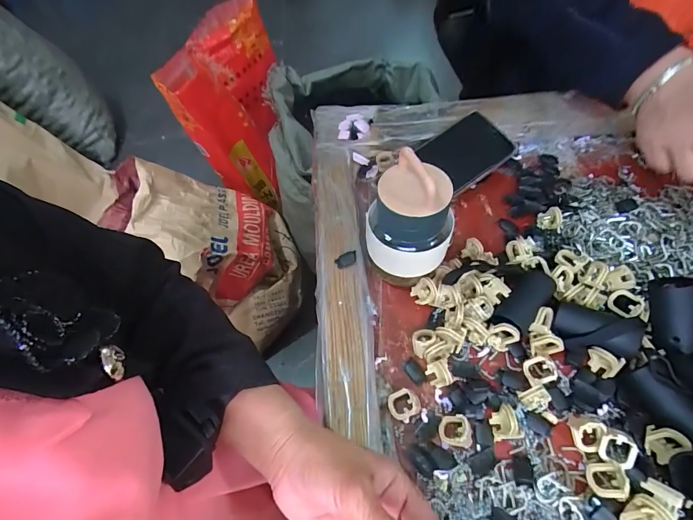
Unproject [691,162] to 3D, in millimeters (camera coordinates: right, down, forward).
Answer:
(314, -89, 321)

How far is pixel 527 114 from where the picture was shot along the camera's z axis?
429 millimetres

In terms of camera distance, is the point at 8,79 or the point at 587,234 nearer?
the point at 587,234

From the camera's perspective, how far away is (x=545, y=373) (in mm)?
303

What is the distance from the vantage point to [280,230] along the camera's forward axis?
912 mm

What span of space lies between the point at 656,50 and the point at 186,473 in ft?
1.862

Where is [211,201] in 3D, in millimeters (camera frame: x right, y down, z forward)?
(-315, -138, 824)

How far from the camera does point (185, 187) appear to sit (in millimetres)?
793

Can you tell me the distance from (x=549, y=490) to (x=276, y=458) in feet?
0.658

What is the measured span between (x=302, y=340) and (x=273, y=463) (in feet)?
2.665

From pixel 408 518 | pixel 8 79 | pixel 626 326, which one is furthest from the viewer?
pixel 8 79

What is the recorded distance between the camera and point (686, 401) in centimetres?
25.9

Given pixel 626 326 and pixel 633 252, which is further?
pixel 633 252

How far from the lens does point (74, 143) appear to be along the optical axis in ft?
4.944

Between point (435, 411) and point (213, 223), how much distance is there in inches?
25.55

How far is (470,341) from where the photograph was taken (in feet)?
1.059

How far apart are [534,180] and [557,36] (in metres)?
0.381

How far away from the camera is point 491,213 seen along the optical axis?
1.319ft

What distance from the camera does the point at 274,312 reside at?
3.051ft

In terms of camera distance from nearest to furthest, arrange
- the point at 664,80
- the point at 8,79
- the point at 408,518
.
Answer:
the point at 408,518 < the point at 664,80 < the point at 8,79

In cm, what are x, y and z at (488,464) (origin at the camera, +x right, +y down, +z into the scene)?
(10.9, 15.7, 27.2)

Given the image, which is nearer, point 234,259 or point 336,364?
point 336,364

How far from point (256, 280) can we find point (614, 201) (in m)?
0.715
